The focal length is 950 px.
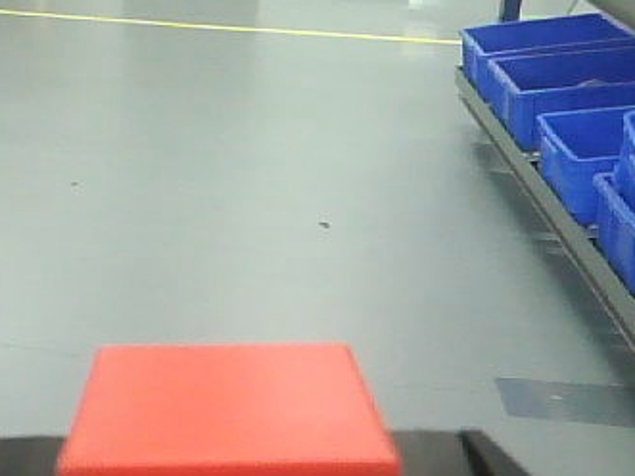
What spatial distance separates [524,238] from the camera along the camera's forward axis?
8.392 ft

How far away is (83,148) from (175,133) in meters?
0.33

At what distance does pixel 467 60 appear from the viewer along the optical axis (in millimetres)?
3104

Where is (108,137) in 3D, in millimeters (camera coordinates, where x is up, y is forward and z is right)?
(326, 2984, -671)

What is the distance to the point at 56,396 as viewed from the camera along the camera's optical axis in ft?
5.65

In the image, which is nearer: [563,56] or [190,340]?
[190,340]

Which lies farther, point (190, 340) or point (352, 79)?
point (352, 79)

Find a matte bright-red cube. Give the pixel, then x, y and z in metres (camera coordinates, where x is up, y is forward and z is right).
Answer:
(227, 465), at (-0.021, 0.086, -0.008)

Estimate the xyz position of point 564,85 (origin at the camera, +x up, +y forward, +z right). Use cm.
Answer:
(44.0, 281.7, 70.4)

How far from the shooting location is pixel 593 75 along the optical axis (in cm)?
280.1

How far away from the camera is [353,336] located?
202.5 cm

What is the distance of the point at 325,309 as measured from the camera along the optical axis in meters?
2.11

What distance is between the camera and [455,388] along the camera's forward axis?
1.89 m

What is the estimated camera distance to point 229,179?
108.66 inches

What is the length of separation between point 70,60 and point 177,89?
54.2cm

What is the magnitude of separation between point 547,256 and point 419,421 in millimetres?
860

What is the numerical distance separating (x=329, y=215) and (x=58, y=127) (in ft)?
3.35

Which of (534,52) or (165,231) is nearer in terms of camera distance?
(165,231)
